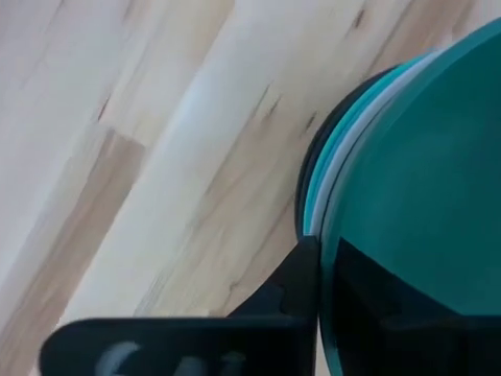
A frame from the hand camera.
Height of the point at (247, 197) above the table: 0 cm
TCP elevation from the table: 13 cm
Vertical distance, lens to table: 24 cm
